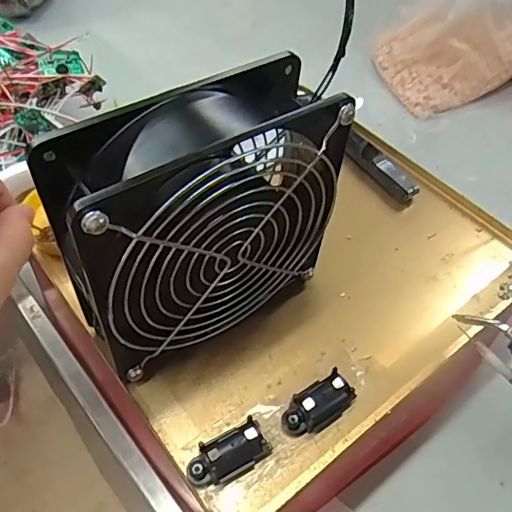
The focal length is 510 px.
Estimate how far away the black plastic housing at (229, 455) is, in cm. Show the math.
Edges: (187, 477), (263, 435)
Physical size ~ 3.7 cm
Size in the image = sqrt((263 - 187)**2 + (477 - 435)**2) = 87 px
Depth = focal length * physical size / size in the image = 510 * 3.7 / 87 = 21.7 cm
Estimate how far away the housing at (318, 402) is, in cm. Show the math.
Edges: (282, 429), (349, 384)
Physical size ~ 3.7 cm
Size in the image = sqrt((349 - 282)**2 + (429 - 384)**2) = 81 px
Depth = focal length * physical size / size in the image = 510 * 3.7 / 81 = 23.3 cm
